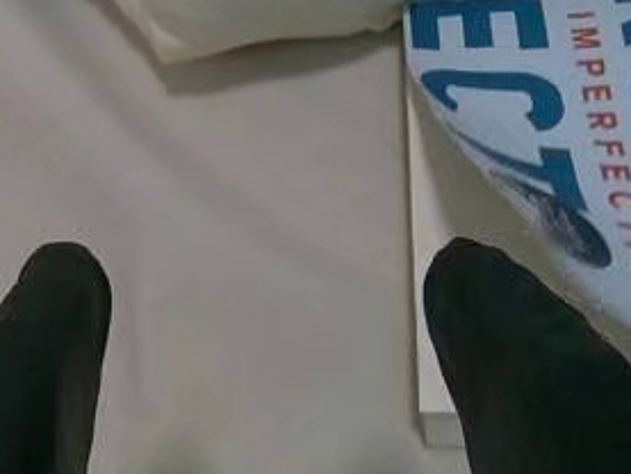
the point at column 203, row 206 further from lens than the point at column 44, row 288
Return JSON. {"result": true}
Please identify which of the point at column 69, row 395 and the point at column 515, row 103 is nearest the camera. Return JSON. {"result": "point at column 69, row 395"}
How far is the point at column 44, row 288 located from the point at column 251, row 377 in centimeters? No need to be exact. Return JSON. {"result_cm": 17}
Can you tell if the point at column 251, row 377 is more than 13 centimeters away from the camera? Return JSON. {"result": true}
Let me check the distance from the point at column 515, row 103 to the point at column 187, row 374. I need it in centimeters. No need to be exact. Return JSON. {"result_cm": 12}
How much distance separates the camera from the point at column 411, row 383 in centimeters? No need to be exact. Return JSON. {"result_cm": 25}
